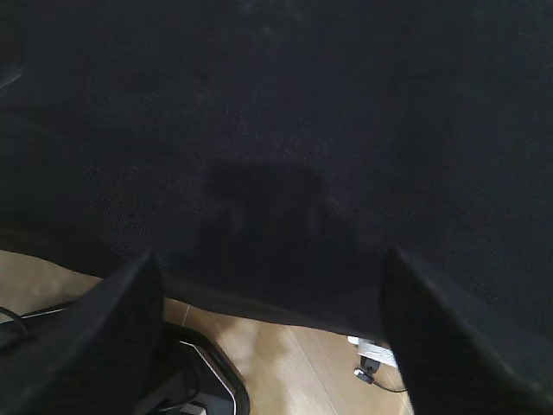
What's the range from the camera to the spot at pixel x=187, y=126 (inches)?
12.8 in.
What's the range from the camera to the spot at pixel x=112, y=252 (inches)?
11.9 in.
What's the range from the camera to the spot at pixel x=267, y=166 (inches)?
12.6 in.
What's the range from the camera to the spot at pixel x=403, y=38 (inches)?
13.9 in.
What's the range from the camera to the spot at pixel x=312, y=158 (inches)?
12.7 in.
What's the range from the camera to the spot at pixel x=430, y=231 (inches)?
12.3 in.
